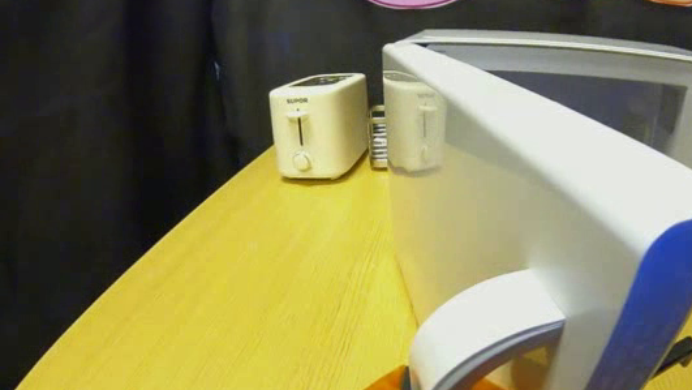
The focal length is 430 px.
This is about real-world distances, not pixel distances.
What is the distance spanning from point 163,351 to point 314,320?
14.6 centimetres

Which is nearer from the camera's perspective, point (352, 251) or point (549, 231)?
point (549, 231)

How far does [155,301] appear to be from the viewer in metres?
0.395

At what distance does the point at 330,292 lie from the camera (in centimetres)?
39.6

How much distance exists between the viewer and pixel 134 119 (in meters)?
0.643

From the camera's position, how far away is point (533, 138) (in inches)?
4.10

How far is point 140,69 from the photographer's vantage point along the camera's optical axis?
0.644 meters

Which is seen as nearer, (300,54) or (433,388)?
(433,388)

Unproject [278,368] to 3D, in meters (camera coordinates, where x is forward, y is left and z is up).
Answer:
(0.307, 0.060, -0.156)

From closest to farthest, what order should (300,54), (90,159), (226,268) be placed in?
(226,268) → (90,159) → (300,54)

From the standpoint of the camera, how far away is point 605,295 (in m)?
0.072

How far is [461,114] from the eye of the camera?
0.496ft

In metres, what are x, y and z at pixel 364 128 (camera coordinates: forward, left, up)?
(0.694, -0.028, 0.127)

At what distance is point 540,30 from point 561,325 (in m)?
0.742

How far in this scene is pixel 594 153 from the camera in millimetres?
89

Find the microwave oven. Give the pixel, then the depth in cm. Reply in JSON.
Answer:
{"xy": [630, 99], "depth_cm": 33.1}

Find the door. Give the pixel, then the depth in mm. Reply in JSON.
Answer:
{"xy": [553, 241], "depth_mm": 93}

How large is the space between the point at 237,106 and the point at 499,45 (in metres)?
0.685

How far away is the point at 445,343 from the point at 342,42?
796mm
